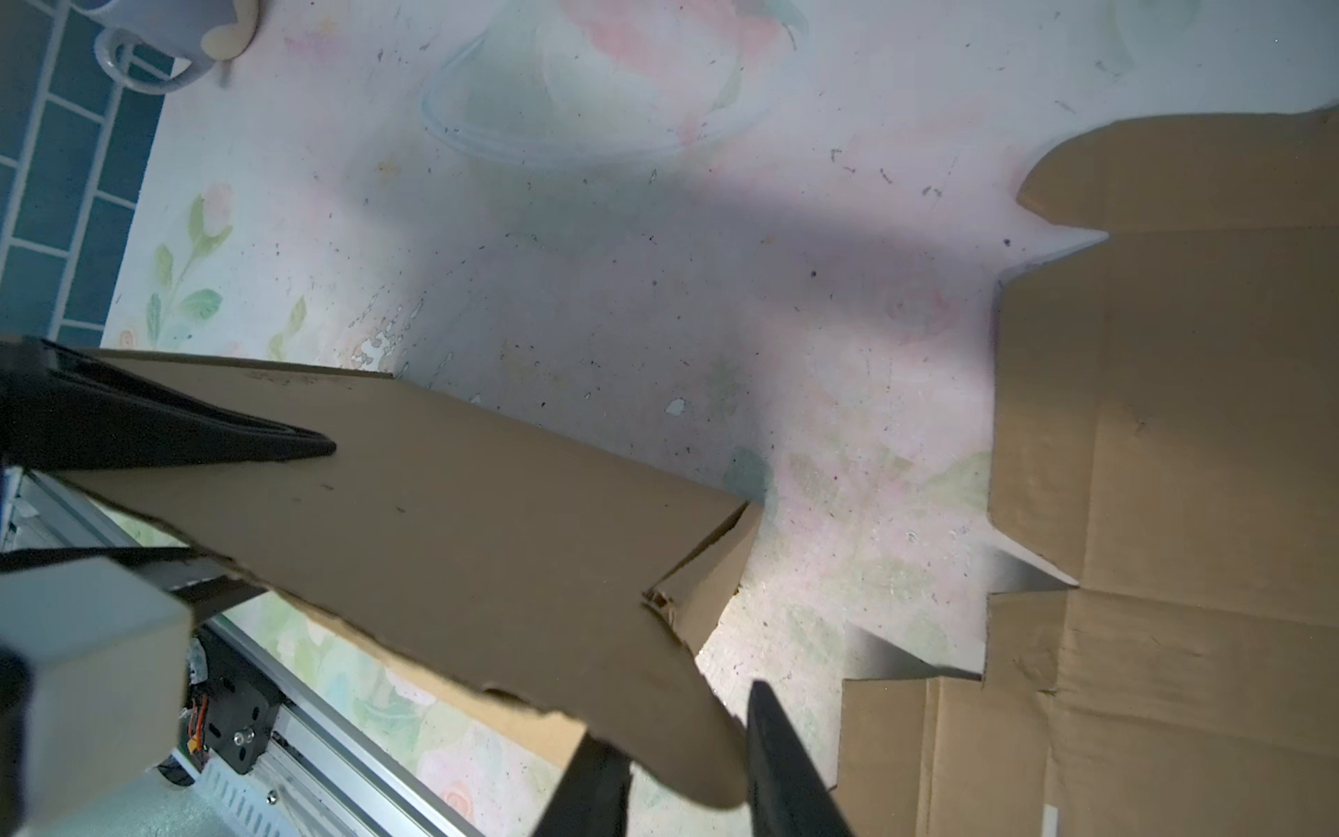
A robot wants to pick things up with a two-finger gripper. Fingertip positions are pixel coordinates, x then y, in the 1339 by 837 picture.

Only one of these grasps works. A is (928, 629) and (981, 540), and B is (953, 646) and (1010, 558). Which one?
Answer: B

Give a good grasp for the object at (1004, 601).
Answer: [[951, 640], [1029, 566]]

